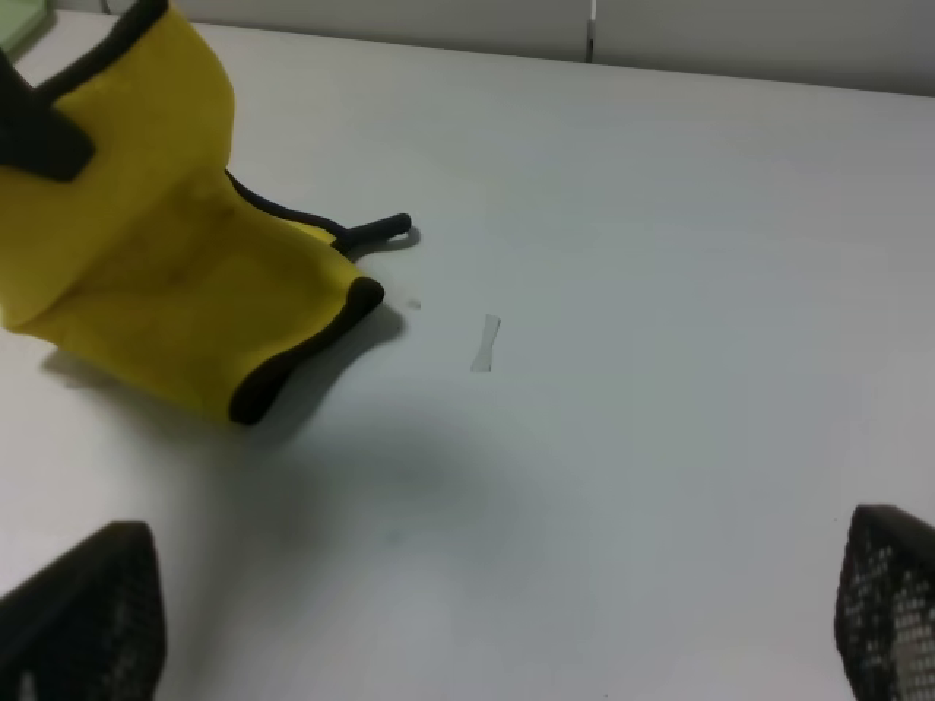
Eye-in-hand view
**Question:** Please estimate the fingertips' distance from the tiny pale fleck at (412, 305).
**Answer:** 393 mm

